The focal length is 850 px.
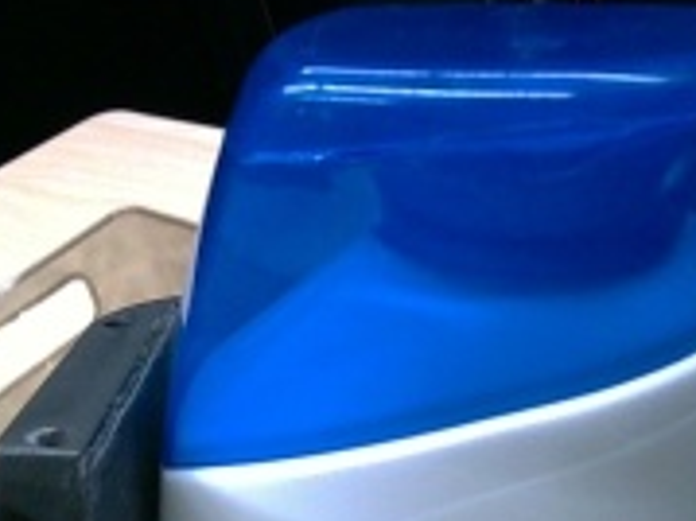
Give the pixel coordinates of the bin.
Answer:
(21, 340)

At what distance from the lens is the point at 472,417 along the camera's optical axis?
69 millimetres

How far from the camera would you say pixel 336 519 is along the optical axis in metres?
0.071

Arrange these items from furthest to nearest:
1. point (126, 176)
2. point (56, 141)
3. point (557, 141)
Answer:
1. point (56, 141)
2. point (126, 176)
3. point (557, 141)

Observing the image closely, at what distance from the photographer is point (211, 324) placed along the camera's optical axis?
0.241ft

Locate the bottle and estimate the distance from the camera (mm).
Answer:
[484,219], 65 mm

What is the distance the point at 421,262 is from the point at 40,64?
1149mm

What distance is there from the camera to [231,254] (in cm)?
7.1

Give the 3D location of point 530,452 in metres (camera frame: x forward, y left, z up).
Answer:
(0.068, -0.015, -0.016)

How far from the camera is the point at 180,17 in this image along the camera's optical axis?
1.294 meters

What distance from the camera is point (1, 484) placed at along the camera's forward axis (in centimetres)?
6.7

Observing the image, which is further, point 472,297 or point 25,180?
point 25,180

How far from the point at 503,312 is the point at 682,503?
0.026m

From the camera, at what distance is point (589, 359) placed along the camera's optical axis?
68 mm

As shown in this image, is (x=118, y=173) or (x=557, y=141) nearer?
(x=557, y=141)

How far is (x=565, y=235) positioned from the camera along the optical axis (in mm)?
65

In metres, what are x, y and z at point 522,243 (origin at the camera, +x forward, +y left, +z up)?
(0.065, -0.013, 0.001)

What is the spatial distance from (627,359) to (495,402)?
0.011m
